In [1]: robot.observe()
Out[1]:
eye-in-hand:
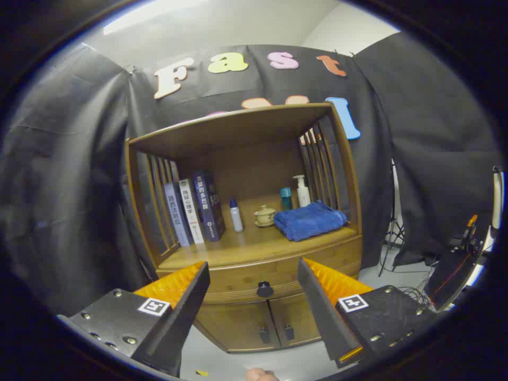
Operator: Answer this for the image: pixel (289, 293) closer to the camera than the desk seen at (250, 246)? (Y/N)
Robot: Y.
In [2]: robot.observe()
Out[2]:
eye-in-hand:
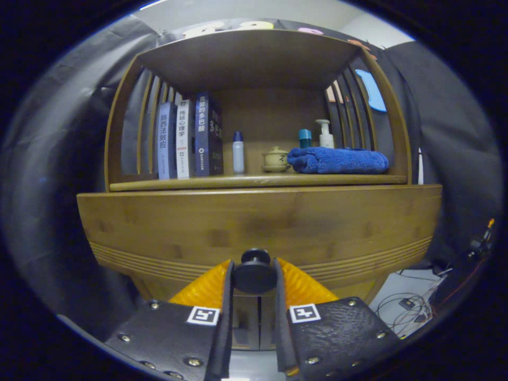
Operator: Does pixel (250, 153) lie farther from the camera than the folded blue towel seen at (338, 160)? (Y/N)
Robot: Y.
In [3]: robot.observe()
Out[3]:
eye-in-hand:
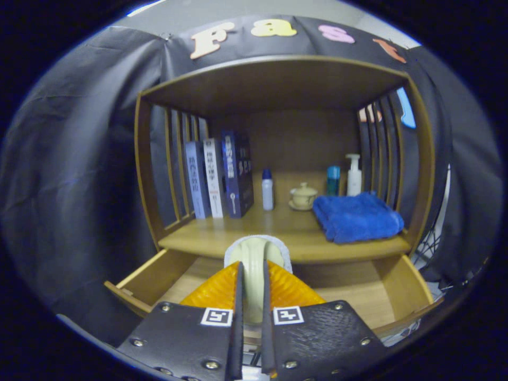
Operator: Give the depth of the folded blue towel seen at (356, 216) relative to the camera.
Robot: 0.291 m.
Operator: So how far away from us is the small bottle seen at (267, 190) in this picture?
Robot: 0.501 m.
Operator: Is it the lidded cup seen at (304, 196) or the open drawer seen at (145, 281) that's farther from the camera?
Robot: The lidded cup.
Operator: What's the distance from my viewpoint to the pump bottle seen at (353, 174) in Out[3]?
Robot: 0.453 m.
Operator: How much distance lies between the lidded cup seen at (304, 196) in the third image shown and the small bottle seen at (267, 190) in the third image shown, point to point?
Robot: 0.107 m.
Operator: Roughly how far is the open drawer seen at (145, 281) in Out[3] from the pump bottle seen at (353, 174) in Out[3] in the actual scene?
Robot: 0.610 m.
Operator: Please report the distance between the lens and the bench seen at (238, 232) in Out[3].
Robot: 0.387 m.
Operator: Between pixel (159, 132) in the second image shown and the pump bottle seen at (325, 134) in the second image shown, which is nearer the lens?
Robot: Pixel (159, 132) in the second image shown.
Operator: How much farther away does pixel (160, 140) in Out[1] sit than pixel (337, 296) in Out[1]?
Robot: 0.361 m.
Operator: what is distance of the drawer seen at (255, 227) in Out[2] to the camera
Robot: 0.157 m.
